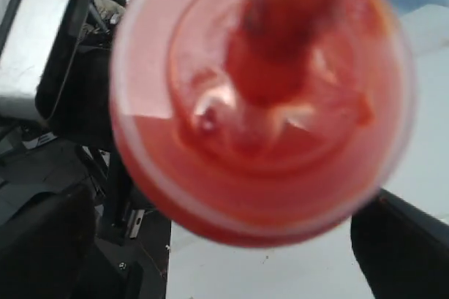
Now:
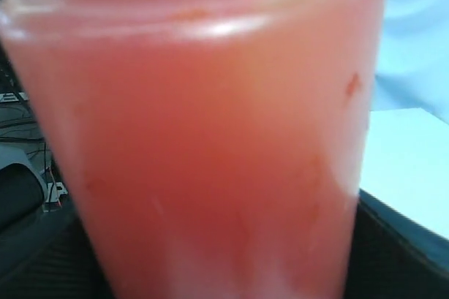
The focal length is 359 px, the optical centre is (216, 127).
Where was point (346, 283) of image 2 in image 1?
on the gripper
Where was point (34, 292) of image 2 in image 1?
on the gripper
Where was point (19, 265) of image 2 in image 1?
on the gripper
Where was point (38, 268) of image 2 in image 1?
on the gripper
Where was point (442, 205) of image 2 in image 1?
out of view
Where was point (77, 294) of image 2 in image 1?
on the gripper
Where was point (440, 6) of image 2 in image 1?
out of view
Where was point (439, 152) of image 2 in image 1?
out of view
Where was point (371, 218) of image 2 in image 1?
on the gripper
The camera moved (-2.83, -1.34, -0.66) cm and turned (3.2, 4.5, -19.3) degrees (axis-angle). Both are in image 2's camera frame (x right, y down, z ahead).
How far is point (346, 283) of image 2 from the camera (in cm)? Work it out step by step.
Same point in image 1: it moves with the camera, so can't triangulate
Depth ≈ 9.7 cm
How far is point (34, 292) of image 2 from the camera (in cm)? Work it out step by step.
Same point in image 1: it moves with the camera, so can't triangulate
Depth ≈ 6.3 cm
